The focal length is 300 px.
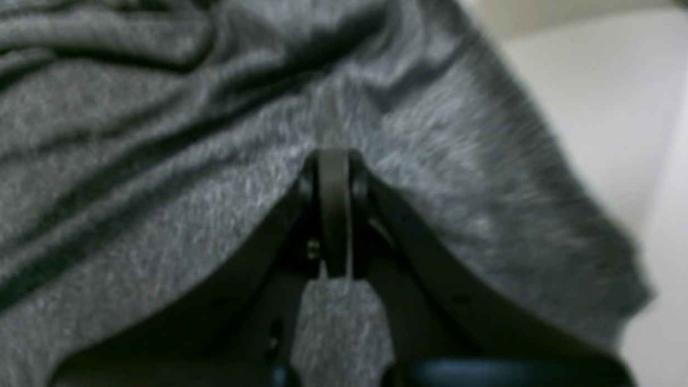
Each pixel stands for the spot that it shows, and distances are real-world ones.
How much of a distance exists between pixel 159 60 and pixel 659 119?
0.933ft

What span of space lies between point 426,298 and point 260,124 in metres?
0.122

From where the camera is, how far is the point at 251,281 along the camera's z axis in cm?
6.1

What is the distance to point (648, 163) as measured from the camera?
0.561 ft

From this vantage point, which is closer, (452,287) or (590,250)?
(452,287)

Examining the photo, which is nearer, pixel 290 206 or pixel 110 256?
pixel 290 206

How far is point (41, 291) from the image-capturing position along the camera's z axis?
13.3 centimetres

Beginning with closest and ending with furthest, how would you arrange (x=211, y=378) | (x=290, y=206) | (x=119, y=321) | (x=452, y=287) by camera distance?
(x=211, y=378) < (x=452, y=287) < (x=290, y=206) < (x=119, y=321)

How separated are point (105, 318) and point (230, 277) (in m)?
0.114

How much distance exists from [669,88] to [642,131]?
0.039m

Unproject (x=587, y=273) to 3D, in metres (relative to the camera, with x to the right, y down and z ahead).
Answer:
(0.119, 0.039, 0.146)

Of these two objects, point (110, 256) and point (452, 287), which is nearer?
point (452, 287)

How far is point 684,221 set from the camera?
165 mm

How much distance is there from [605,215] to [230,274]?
0.605 feet

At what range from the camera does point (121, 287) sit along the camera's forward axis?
0.446 ft

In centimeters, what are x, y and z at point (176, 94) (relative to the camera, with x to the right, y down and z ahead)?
(-8.3, -4.9, 15.1)

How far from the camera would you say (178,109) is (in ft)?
0.489

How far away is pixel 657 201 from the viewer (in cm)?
16.6

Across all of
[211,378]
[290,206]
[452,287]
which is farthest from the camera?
[290,206]

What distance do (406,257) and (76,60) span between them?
0.193 meters

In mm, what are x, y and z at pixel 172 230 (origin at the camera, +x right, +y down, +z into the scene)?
(-80, 17, 142)

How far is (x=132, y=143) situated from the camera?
145mm

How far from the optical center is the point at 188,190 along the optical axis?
0.476 ft
